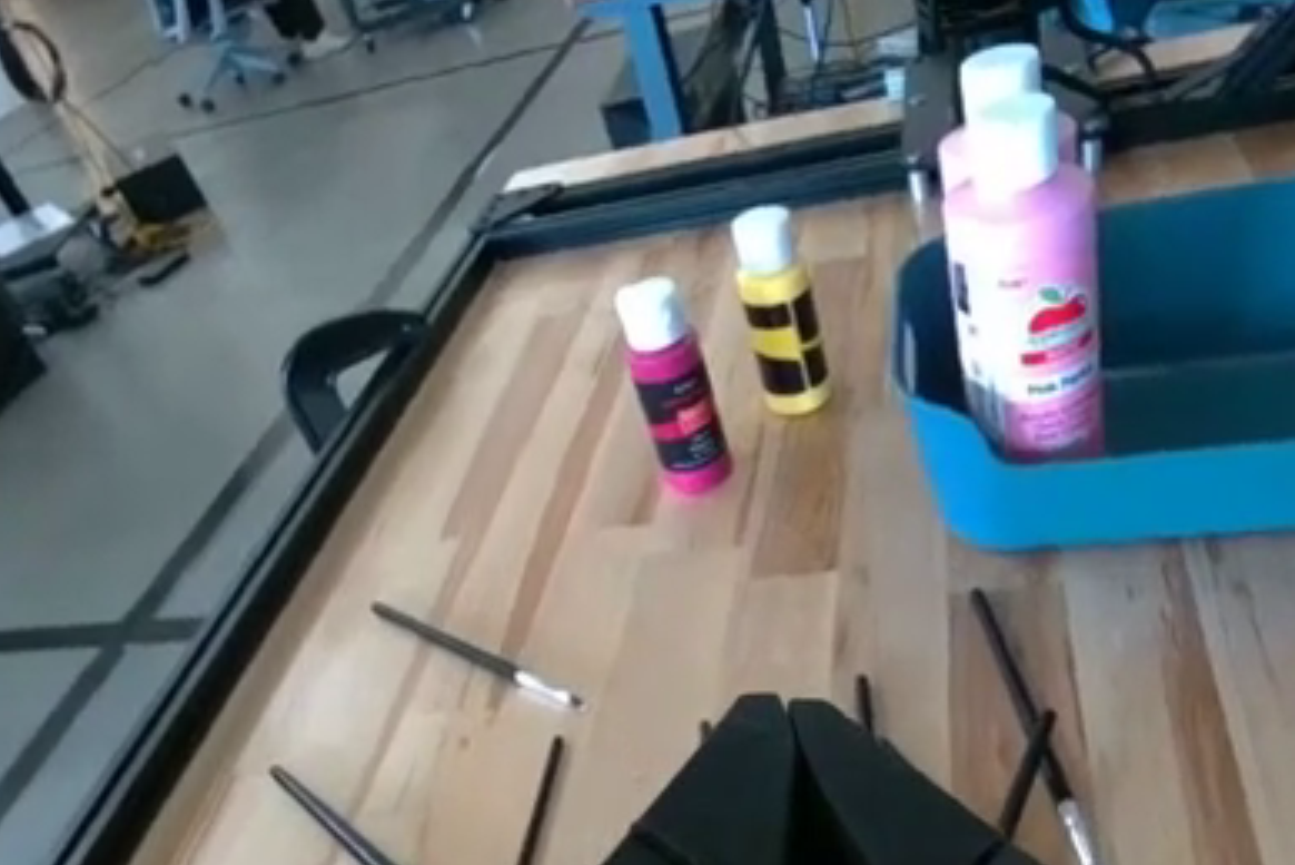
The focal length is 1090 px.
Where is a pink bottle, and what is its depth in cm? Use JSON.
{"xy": [1022, 222], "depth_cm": 34.6}
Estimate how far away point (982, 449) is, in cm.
38.5
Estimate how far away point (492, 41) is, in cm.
513.3
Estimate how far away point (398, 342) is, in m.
0.684
